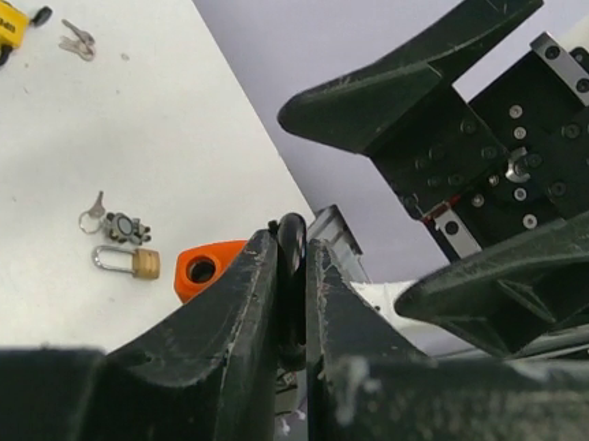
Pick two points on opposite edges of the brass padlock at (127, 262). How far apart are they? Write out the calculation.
True size ≈ 6.7 cm
Opposite edges: (93, 260), (158, 264)
Size in pixels = sqrt((158 - 93)^2 + (264 - 260)^2) = 65 px
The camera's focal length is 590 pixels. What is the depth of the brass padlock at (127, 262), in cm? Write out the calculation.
Distance from the camera = focal length * true size / size in pixels = 590 * 6.7 / 65 = 60.8 cm
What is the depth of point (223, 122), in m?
0.810
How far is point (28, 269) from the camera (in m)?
0.523
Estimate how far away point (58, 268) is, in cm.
54.6
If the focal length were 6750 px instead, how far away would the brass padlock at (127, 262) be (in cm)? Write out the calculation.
Distance from the camera = focal length * true size / size in pixels = 6750 * 6.7 / 65 = 695.8 cm
